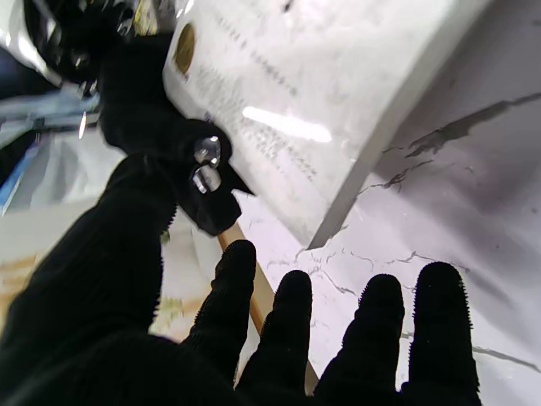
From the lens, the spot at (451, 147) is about 13.6 cm away.
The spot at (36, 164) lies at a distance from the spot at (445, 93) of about 307.4 cm.
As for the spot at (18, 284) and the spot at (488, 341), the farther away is the spot at (18, 284).
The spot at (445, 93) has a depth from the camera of 13.3 cm.
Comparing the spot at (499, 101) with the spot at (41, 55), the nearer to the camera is the spot at (499, 101).
